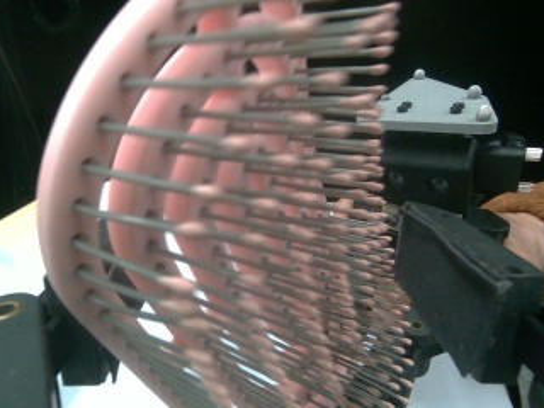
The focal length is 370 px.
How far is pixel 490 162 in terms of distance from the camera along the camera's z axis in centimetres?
16.5

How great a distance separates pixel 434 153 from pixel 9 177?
1481 millimetres

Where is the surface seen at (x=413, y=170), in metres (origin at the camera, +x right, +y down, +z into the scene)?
(0.064, -0.015, 0.173)

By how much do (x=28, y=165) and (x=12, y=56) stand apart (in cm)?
37.6

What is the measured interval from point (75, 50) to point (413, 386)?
58.06 inches

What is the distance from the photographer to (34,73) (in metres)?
1.25

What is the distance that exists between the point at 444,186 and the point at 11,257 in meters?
0.27

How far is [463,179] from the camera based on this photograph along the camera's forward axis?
0.17 meters

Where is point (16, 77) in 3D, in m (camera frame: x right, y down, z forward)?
(-0.876, -0.434, 1.180)

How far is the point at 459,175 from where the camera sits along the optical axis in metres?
0.17

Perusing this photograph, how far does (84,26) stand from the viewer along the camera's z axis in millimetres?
1247

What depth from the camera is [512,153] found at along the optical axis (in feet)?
0.52

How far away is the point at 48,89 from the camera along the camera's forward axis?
1.31 meters

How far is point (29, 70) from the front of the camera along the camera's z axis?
122.4 cm

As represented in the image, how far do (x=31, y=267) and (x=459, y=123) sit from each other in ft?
1.33

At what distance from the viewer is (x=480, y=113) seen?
0.15 metres

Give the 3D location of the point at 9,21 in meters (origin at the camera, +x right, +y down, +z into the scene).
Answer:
(-0.859, -0.599, 1.124)
